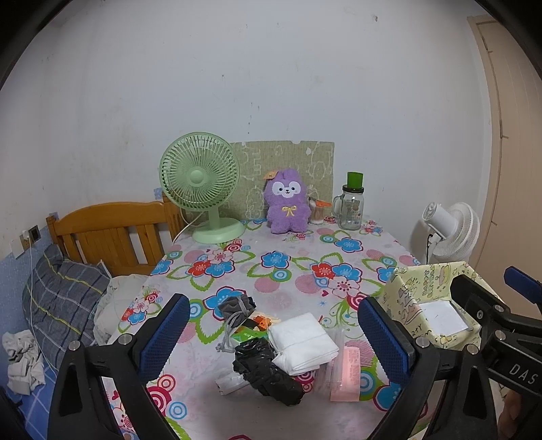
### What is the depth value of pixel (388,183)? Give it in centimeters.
Maybe 75.4cm.

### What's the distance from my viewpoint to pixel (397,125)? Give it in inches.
Around 25.5in.

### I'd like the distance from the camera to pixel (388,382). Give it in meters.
0.208m from the camera.

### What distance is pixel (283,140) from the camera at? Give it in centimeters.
Approximately 67.8cm.

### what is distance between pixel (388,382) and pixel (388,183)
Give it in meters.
Best guess: 0.762m.

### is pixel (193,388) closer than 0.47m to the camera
yes

